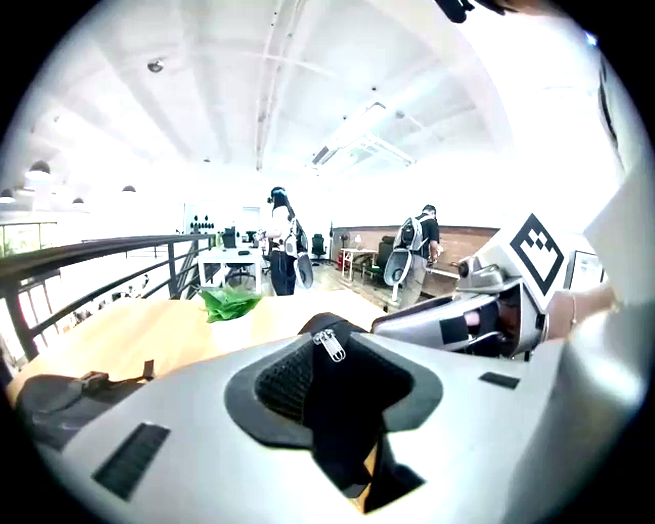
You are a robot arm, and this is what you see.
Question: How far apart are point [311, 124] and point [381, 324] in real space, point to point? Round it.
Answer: 3.9m

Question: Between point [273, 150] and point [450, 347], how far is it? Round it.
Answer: 5.1m

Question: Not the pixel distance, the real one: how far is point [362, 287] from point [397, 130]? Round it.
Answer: 3.4m

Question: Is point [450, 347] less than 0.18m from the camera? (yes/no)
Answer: yes

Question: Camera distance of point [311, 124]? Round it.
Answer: 2.6m

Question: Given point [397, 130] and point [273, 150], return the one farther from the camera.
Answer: point [273, 150]

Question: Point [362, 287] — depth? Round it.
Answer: 3.4m

